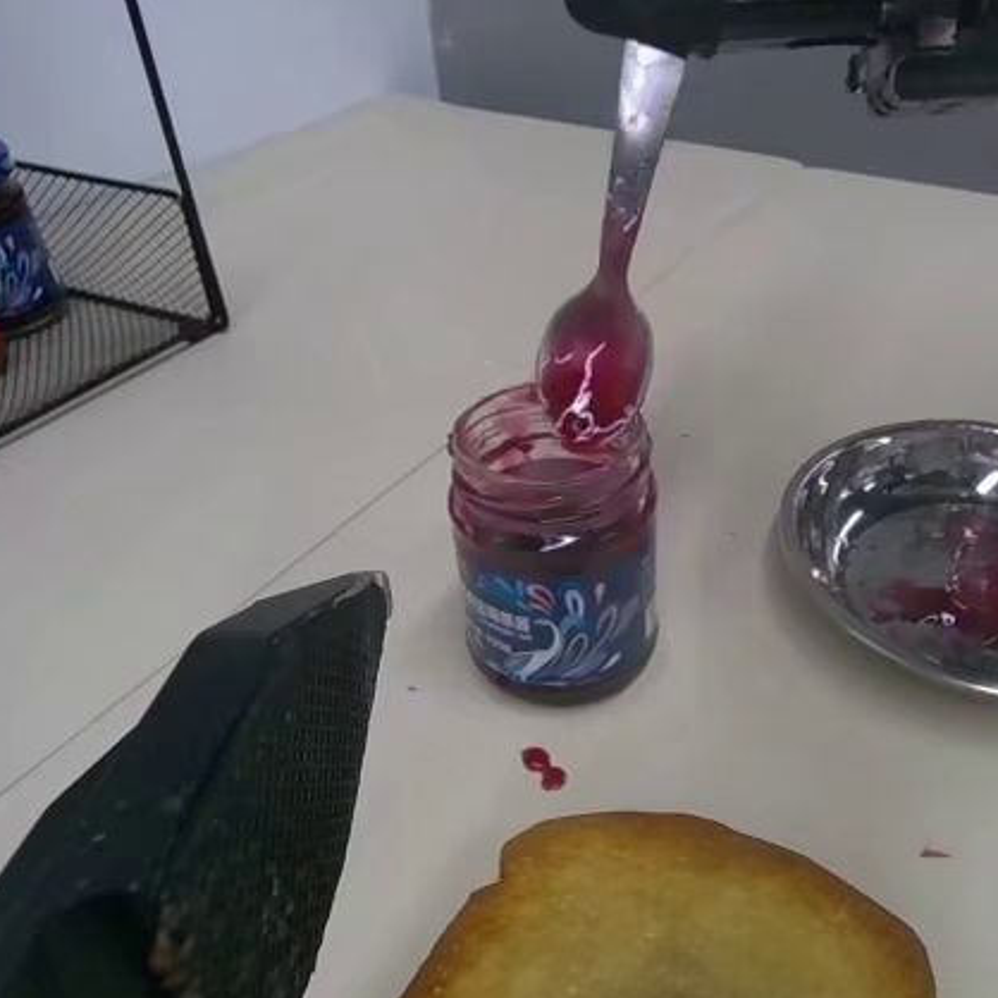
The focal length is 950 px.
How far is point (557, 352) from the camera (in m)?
0.243
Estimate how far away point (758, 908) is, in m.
0.203
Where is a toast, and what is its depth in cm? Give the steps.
Position in the image: (664, 956)
Endpoints: (433, 949), (925, 949)
Size in the image = 925 - 433 = 492 px
Actual size: about 10.2 cm
Distance = focal length * actual size / size in the image = 950 * 10.2 / 492 = 19.7 cm
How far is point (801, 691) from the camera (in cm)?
27.6
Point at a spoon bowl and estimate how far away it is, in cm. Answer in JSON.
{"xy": [595, 373], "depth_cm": 24.0}
